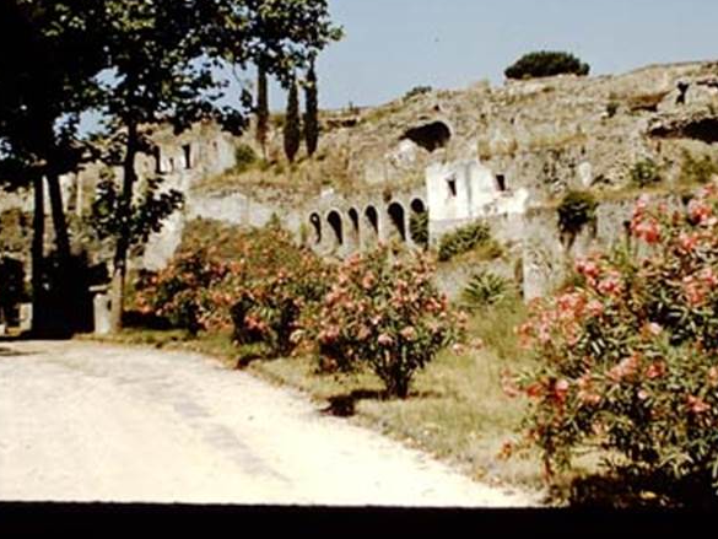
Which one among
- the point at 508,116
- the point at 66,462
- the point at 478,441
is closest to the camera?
the point at 66,462

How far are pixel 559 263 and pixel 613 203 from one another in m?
2.27

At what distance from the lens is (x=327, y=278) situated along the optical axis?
10.5m

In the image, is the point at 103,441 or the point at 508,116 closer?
the point at 103,441

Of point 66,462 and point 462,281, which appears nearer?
point 66,462

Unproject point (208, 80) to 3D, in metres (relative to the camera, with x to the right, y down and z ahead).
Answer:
(-2.99, -3.75, 16.16)

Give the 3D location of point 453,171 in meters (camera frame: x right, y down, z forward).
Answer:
(3.36, -3.49, 28.91)

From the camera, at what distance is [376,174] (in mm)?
38992

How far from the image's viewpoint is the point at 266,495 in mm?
4873

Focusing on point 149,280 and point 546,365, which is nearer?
point 546,365

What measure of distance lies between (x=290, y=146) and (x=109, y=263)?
15.1m

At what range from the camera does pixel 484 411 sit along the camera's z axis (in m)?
7.42

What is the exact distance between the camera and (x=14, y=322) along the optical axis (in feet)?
78.5

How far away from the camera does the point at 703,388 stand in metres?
3.88

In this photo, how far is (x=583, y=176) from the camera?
2722 cm

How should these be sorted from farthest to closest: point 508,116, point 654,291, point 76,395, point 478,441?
point 508,116
point 76,395
point 478,441
point 654,291

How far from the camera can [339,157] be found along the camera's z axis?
39952 millimetres

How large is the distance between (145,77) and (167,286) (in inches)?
157

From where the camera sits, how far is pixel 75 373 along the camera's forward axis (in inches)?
381

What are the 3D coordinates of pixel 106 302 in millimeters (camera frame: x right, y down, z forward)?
(-5288, 684, 17378)

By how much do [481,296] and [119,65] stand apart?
1050cm

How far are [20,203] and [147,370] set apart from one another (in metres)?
34.4

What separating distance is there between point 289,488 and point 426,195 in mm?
26434
